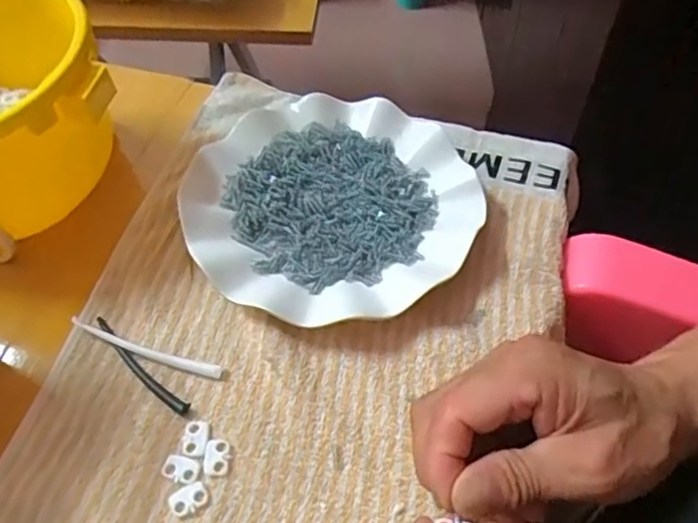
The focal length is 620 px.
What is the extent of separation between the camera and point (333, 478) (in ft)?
1.017

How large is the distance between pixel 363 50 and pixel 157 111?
919mm

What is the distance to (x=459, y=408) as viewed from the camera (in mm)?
256

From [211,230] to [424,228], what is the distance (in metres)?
0.133

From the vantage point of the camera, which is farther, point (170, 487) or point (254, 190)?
point (254, 190)

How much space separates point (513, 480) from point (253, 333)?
169 mm

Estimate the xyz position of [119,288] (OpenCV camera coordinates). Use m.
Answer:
(-0.141, 0.017, 0.379)

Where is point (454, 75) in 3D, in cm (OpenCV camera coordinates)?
(22.7, -39.9, 131.8)

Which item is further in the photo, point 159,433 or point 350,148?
point 350,148

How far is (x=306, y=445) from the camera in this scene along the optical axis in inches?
12.60

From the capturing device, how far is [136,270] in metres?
0.385

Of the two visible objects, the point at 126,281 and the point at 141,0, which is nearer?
the point at 126,281

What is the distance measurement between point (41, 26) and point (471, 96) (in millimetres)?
1004

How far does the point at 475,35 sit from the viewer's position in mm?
1328

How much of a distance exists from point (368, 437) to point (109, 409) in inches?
5.52

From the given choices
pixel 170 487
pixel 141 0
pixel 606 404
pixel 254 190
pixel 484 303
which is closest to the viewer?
pixel 606 404

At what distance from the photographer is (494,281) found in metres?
0.369

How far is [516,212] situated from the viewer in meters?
0.412

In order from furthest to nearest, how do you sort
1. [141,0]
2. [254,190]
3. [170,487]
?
[141,0], [254,190], [170,487]

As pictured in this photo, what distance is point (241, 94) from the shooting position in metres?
0.476

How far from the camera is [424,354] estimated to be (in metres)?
0.349

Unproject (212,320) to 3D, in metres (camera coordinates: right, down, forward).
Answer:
(-0.081, 0.035, 0.366)

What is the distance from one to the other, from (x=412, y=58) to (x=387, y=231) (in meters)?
1.026
